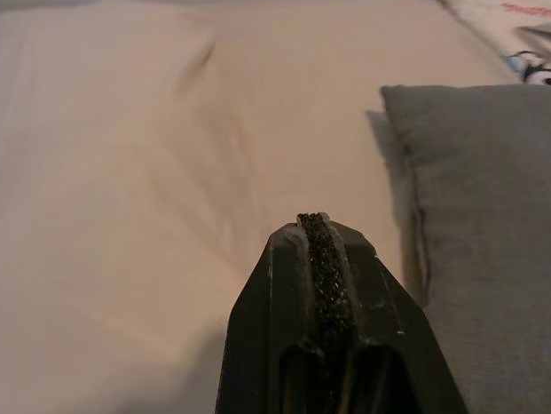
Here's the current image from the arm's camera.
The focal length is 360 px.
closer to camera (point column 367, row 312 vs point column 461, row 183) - Point column 367, row 312
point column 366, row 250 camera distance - 0.080 m
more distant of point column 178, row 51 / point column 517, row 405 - Point column 178, row 51
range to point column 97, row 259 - 0.237 m
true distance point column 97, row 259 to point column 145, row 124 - 0.129 m
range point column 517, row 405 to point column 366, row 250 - 0.289 m
